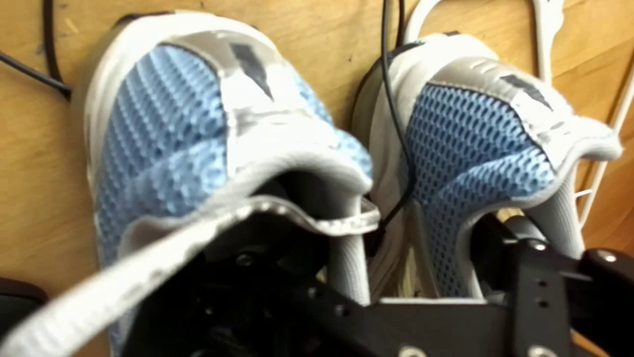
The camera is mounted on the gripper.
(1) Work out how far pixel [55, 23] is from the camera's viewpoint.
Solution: approx. 13.2 cm
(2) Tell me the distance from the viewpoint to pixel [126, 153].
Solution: approx. 10.2 cm
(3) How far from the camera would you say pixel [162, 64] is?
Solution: approx. 10.8 cm
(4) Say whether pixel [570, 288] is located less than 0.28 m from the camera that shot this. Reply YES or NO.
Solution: YES
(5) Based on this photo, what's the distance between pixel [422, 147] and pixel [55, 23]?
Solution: approx. 15.1 cm
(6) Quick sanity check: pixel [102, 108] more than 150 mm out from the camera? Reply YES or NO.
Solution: NO
